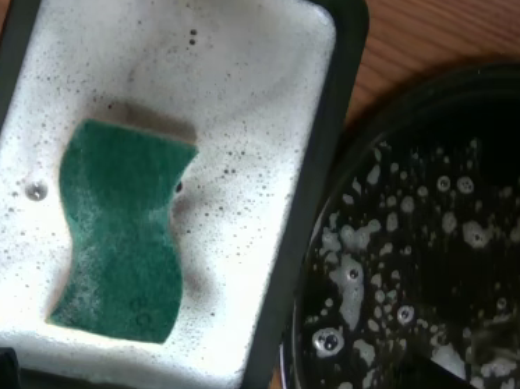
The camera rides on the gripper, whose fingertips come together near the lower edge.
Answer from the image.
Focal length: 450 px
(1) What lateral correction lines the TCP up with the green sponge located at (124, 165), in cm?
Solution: 4.5cm left
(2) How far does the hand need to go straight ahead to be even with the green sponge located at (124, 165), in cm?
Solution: 16.9cm
